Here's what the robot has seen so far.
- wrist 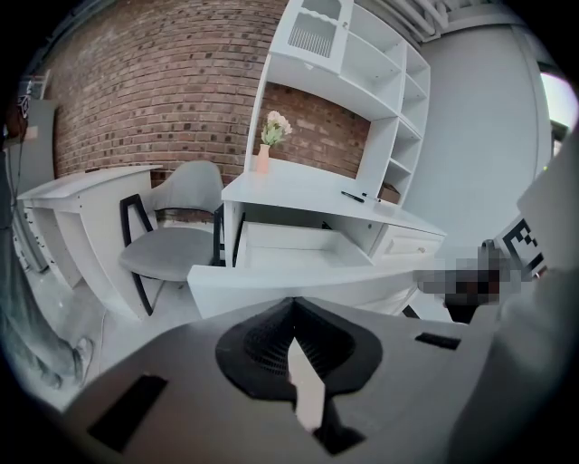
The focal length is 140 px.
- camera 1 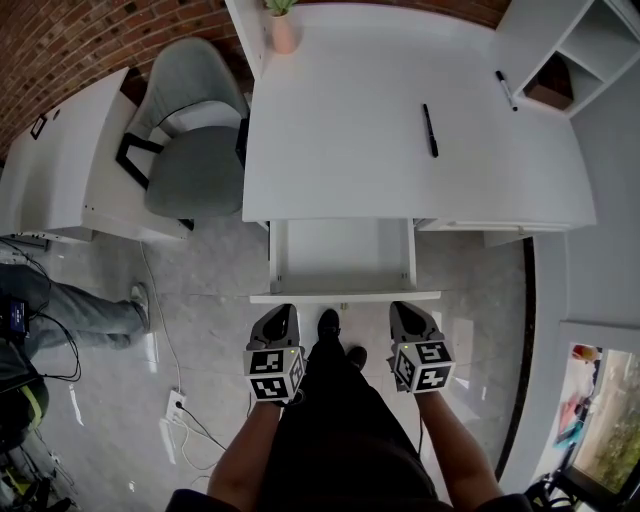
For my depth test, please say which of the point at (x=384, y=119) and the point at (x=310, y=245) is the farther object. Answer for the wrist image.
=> point at (x=384, y=119)
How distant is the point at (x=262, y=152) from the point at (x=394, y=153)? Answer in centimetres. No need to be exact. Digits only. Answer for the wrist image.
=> 95
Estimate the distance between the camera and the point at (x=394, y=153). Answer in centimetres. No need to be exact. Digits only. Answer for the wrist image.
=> 80
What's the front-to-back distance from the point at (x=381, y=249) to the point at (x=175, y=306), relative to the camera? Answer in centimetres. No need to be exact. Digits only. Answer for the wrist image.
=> 27
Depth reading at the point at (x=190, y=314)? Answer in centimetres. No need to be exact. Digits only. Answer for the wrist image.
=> 64
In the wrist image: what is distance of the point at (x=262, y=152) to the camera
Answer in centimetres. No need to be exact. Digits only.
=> 58
